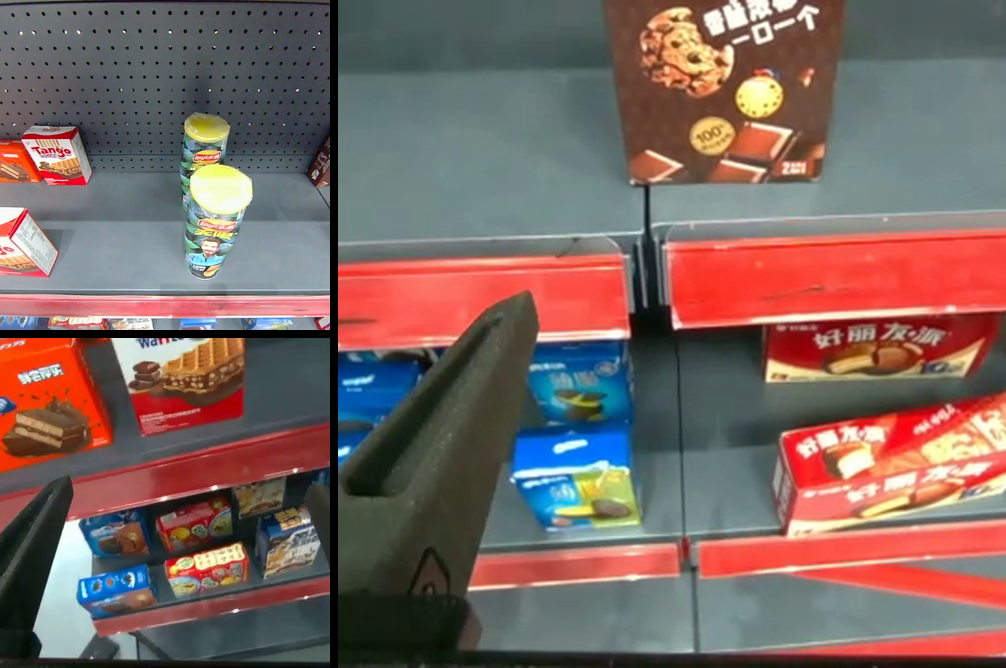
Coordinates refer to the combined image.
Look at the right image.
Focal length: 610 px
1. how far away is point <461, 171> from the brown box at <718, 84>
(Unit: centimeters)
13.7
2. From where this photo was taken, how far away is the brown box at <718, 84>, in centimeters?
25.9
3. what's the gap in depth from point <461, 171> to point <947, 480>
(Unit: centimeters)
25.2
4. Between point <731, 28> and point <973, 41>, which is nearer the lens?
point <731, 28>
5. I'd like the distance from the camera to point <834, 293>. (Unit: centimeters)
30.4
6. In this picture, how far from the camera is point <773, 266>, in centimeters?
29.3
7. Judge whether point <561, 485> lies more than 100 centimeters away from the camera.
No
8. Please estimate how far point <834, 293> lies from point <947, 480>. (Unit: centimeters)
35.6
